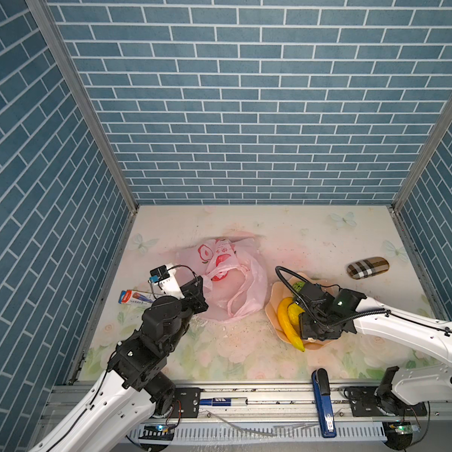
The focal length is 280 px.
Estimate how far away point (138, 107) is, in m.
0.93
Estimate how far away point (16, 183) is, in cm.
65.1
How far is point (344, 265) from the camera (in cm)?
104.9
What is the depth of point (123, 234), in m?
1.19
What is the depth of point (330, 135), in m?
1.01
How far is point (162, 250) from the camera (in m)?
1.08
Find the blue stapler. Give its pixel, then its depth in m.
(320, 376), 0.764 m
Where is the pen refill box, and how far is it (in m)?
(125, 296), 0.941 m
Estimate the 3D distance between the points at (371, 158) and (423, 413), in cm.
84.5
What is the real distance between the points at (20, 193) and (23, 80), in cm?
27.9
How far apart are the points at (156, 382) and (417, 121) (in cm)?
114.0
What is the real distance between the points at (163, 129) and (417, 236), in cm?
107.7
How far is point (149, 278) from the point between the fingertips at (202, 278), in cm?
15.9
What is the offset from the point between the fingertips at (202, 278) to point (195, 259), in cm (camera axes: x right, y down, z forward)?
-5.5, -3.4, 17.6
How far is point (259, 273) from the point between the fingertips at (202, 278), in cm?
20.3
